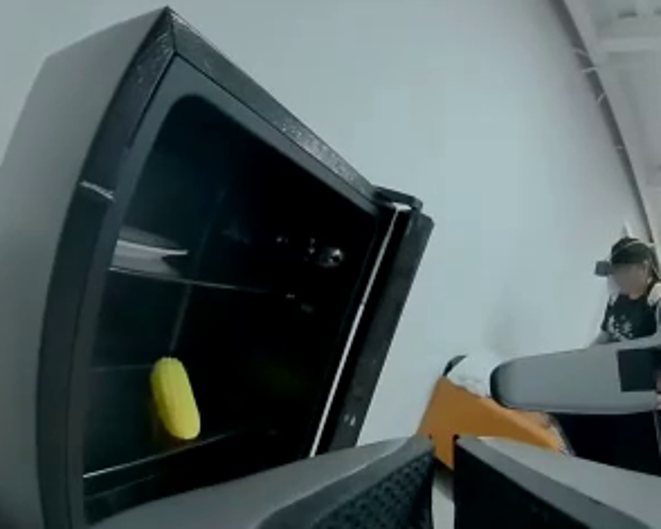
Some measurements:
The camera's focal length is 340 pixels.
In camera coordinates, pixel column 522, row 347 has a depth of 2.0 meters.
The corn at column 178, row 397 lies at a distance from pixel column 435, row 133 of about 1.2 meters.
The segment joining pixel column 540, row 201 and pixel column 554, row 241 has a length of 0.4 meters.
